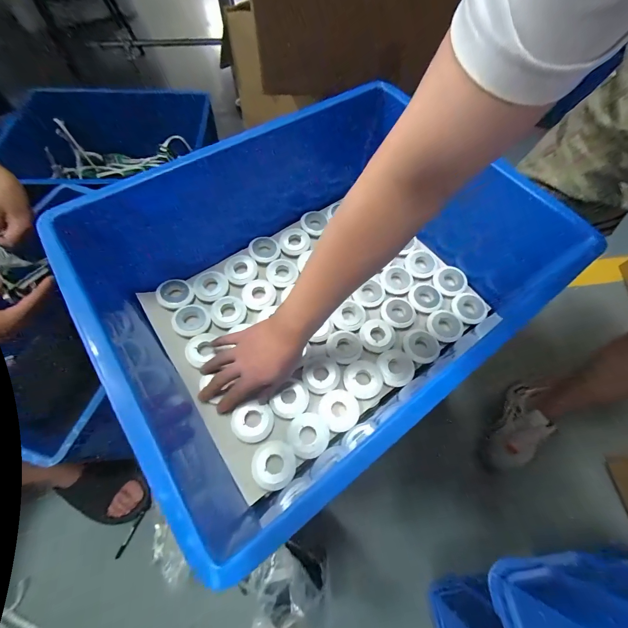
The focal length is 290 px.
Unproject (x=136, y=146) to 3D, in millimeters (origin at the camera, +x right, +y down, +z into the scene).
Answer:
(-608, -576, 1002)

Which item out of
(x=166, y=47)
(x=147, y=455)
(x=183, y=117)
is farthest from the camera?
(x=166, y=47)

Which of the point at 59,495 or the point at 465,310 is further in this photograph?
the point at 59,495

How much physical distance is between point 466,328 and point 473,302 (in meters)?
0.05

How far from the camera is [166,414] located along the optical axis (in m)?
0.40

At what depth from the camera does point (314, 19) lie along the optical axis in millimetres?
476

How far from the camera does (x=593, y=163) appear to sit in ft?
1.25

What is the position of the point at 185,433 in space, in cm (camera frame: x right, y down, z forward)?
(-17.6, 16.4, 40.0)

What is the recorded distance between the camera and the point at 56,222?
12.88 inches

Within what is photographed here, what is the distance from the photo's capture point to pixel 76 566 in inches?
24.29

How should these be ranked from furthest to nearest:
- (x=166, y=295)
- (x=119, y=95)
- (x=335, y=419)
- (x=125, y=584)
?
1. (x=119, y=95)
2. (x=125, y=584)
3. (x=166, y=295)
4. (x=335, y=419)

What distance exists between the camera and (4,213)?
1.626 ft

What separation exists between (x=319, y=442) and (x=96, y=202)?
0.41 m

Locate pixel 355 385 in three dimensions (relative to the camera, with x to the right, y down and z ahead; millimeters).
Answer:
(61, 107, 436)

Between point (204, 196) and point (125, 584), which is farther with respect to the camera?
point (125, 584)

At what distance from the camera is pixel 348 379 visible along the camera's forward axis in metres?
0.44

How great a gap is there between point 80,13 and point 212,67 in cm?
58.1

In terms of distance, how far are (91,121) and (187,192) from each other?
0.84 m

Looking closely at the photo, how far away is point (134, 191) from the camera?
1.181 ft

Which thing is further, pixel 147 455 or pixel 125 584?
pixel 125 584

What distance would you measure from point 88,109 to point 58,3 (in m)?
0.89

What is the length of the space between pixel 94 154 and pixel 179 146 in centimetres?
27.5

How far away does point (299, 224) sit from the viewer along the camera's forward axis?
57.4 cm
